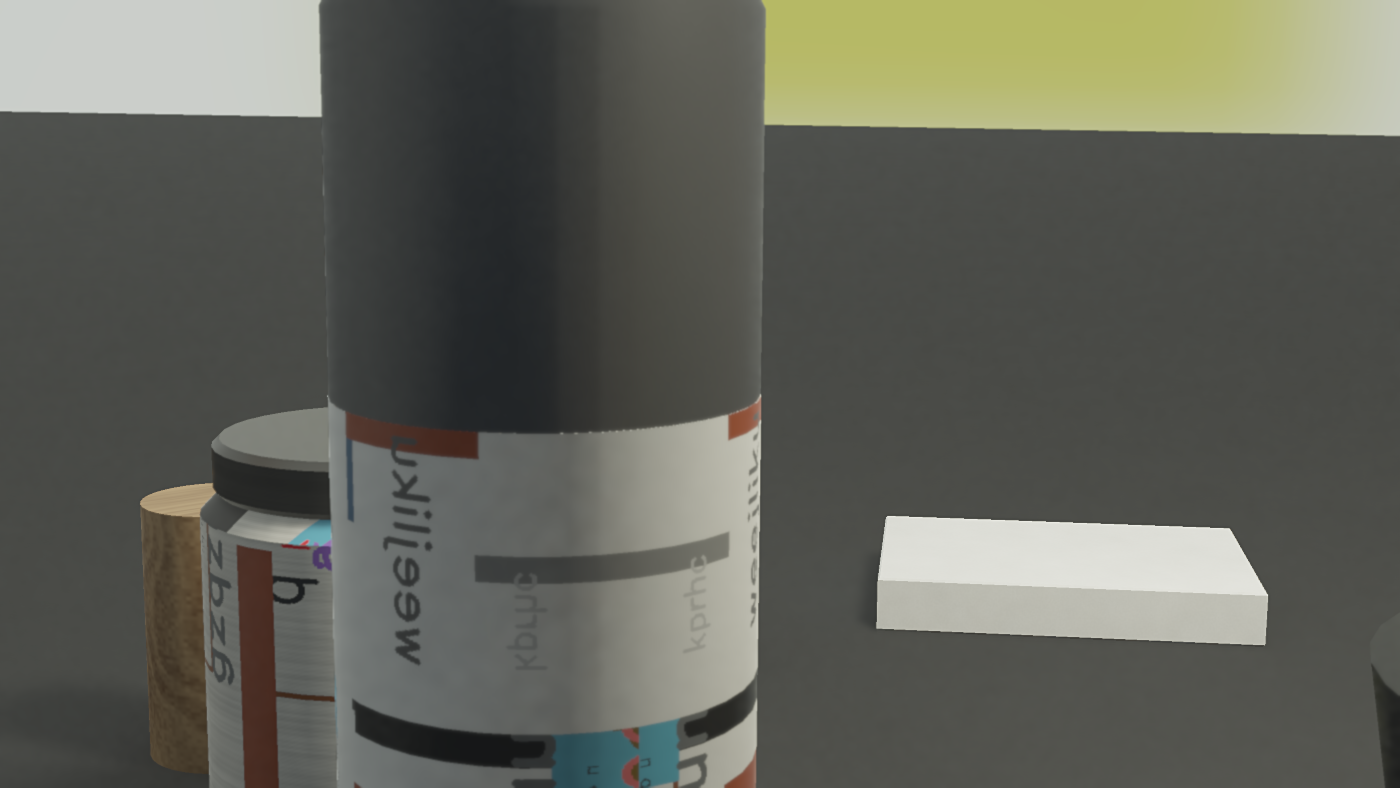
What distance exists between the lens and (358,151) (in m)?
0.374

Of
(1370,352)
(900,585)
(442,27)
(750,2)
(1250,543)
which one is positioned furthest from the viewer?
(1370,352)

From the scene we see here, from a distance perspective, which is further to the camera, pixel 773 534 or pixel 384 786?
pixel 773 534

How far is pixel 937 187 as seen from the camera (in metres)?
3.054

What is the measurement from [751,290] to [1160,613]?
1.376ft

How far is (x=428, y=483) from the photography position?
0.375m

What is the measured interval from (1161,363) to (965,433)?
0.313 meters

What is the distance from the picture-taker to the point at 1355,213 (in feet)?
8.732

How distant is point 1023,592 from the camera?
770mm

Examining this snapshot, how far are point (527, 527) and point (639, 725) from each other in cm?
4.5

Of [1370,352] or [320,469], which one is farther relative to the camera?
[1370,352]

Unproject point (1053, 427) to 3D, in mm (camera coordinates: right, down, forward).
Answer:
(209, 20, 1188)

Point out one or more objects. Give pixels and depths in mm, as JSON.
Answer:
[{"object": "box", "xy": [1069, 581], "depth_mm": 774}]

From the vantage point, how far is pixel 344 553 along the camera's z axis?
1.298 ft

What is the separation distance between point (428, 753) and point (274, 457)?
14.1cm

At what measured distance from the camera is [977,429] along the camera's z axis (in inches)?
46.46

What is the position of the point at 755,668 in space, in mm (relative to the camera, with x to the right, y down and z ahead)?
(12, 57, 416)

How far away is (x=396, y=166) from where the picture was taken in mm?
367
